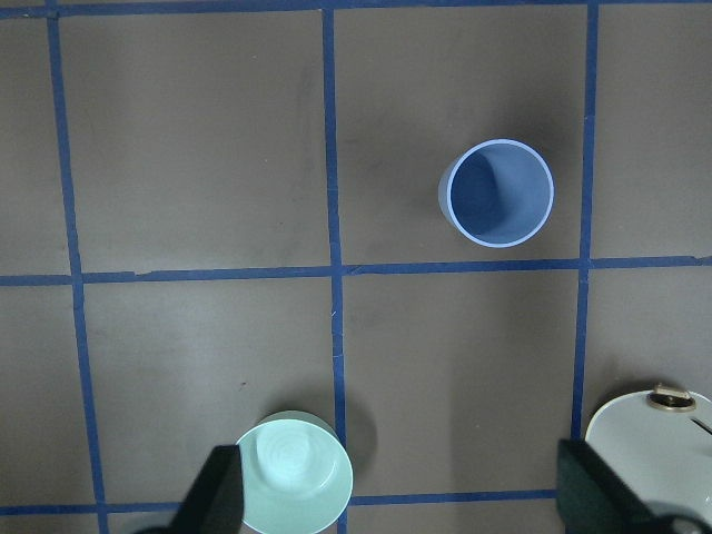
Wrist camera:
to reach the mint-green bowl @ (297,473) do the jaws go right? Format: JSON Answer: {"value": false}
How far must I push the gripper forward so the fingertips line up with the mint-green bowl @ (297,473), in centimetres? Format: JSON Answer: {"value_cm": 34.1}
